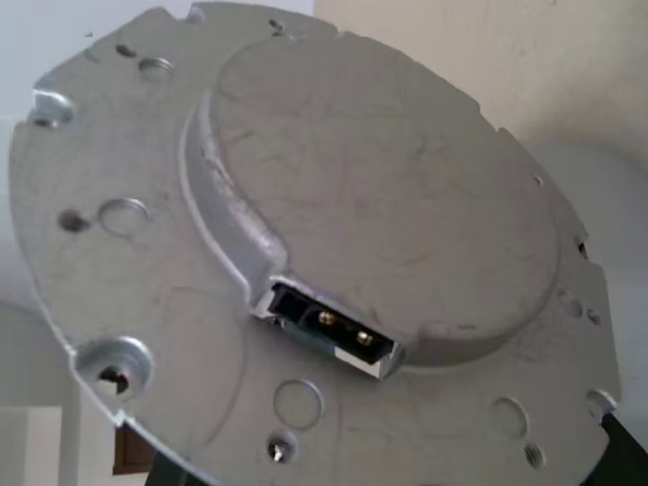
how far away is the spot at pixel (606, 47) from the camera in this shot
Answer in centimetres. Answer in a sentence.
That's 14.3 centimetres.

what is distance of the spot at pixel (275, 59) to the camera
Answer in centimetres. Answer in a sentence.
I'd estimate 7.1 centimetres.

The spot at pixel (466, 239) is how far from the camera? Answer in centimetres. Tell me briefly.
6.6 centimetres from the camera.

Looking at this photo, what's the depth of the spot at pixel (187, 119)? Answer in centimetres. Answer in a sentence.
The depth is 6.6 centimetres.

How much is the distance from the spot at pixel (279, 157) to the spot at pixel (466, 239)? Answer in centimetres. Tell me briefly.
Roughly 2.7 centimetres.

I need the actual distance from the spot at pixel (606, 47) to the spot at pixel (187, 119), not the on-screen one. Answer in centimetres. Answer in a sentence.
My estimate is 13.3 centimetres.

